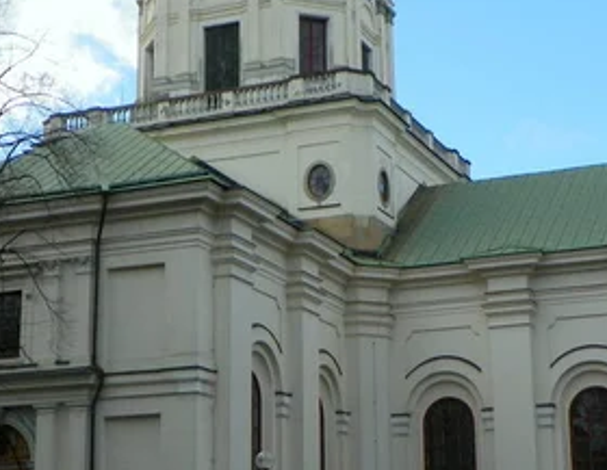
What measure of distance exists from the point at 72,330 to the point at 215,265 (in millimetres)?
3390

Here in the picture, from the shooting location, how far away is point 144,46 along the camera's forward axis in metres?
40.7

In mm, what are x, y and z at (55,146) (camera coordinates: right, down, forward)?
(-5362, -1922, 28697)

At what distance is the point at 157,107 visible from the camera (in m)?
38.0

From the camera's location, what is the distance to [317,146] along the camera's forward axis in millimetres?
36277

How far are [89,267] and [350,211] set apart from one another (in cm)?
908

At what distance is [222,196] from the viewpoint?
94.5 ft

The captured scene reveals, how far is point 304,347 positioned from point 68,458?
653cm

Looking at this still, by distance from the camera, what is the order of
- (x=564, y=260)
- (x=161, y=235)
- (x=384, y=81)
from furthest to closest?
(x=384, y=81) > (x=564, y=260) > (x=161, y=235)

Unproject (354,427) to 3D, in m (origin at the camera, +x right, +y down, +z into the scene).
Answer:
(1.32, 4.98, 34.59)

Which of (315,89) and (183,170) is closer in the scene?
(183,170)

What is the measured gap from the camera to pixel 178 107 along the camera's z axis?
37732 millimetres

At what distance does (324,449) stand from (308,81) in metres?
10.2

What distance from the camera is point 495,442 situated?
33.6m

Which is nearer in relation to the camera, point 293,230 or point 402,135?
point 293,230

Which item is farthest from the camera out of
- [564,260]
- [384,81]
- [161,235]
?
[384,81]

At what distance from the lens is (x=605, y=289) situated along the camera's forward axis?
3373 cm

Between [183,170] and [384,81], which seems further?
[384,81]

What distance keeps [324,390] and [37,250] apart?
855cm

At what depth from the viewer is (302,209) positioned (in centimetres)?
3650

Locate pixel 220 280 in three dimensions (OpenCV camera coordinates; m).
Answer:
(-1.81, 0.98, 28.95)

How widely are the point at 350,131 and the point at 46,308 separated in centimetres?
1034

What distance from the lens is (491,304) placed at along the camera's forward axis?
34.3 m
